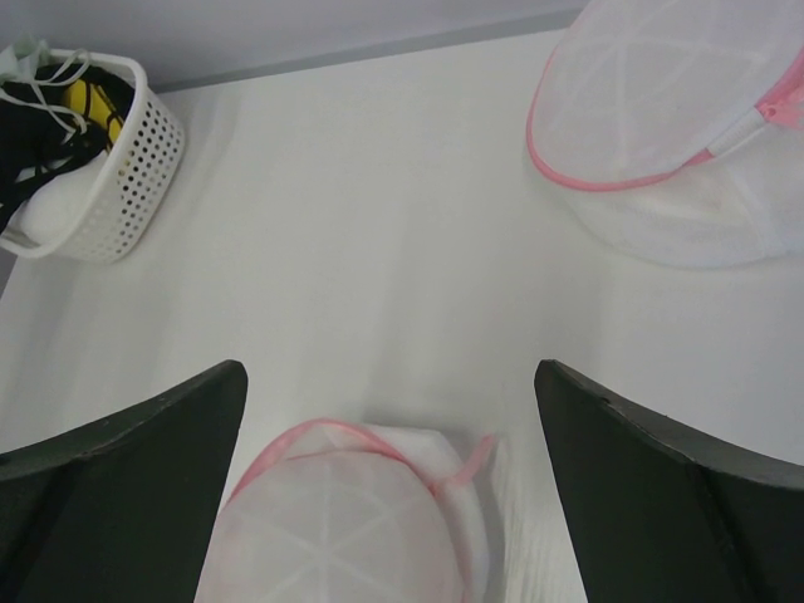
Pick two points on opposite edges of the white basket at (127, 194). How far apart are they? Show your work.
Real size ~ 19.6 cm
Edge pixels: (61, 255), (147, 86)
Size in the image = sqrt((147 - 61)**2 + (255 - 86)**2) = 190 px
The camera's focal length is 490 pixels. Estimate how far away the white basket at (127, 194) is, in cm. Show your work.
Distance from the camera = focal length * real size / size in the image = 490 * 19.6 / 190 = 50.5 cm
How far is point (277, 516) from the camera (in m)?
0.30
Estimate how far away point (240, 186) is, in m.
0.52
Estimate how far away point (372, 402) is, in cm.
38.4
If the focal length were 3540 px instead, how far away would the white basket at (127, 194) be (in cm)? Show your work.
Distance from the camera = focal length * real size / size in the image = 3540 * 19.6 / 190 = 365.2 cm
